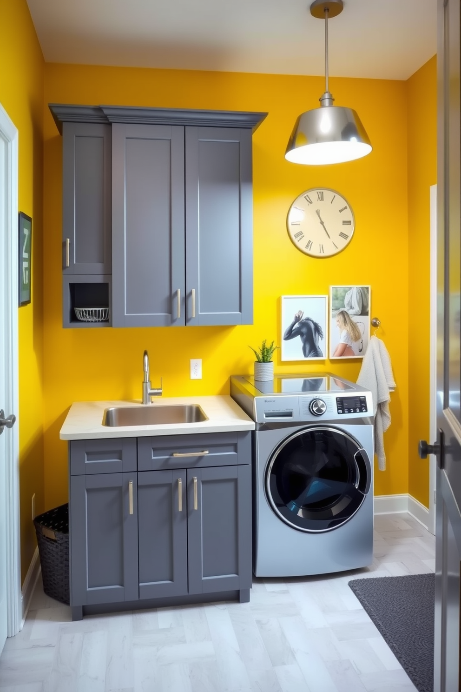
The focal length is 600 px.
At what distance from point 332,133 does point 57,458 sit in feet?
7.30

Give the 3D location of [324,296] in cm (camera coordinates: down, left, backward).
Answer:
(-30, -56, -357)

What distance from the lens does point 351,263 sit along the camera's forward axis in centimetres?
362

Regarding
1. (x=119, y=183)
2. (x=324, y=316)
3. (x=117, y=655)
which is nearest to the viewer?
(x=117, y=655)

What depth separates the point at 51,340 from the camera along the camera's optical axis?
3.29 metres

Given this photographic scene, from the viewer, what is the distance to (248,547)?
2.78 meters

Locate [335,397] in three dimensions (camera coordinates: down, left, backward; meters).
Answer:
(0.25, -0.51, -2.89)

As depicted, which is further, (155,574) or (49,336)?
(49,336)

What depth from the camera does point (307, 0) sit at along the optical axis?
8.77ft

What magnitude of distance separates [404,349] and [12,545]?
2.49 metres

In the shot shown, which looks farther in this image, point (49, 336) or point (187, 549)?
point (49, 336)

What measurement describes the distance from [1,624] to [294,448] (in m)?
1.45

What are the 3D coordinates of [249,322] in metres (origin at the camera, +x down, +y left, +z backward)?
(-0.12, -0.10, -3.10)

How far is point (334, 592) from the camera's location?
2871 mm

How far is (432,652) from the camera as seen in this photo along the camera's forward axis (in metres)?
2.34

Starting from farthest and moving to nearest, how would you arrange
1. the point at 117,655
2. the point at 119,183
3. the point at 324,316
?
the point at 324,316, the point at 119,183, the point at 117,655

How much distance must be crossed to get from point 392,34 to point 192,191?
129 centimetres

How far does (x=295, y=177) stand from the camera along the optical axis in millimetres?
3506

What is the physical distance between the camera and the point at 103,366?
3354 mm

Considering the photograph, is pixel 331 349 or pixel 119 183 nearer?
pixel 119 183

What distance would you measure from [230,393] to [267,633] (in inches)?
53.6

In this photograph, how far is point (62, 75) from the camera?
3.24 metres

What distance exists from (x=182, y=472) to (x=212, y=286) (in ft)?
3.11
